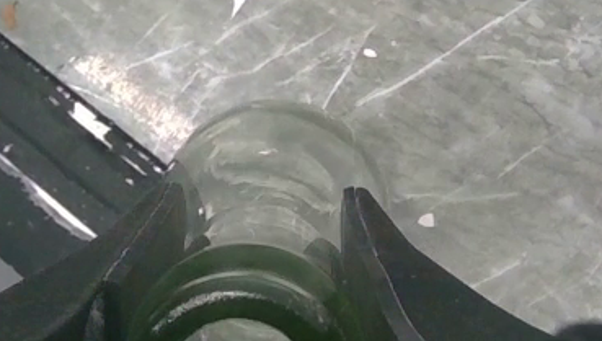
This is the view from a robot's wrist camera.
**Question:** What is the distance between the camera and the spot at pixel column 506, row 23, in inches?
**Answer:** About 16.3 in.

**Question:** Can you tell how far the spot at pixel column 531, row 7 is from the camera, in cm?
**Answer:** About 41.1 cm.

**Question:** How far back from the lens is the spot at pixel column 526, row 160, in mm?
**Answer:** About 419 mm.

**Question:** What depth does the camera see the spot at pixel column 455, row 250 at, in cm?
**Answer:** About 43.0 cm.

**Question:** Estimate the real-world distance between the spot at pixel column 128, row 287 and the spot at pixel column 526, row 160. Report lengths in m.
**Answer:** About 0.360 m.

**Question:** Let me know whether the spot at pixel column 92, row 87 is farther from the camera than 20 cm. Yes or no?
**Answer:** Yes.

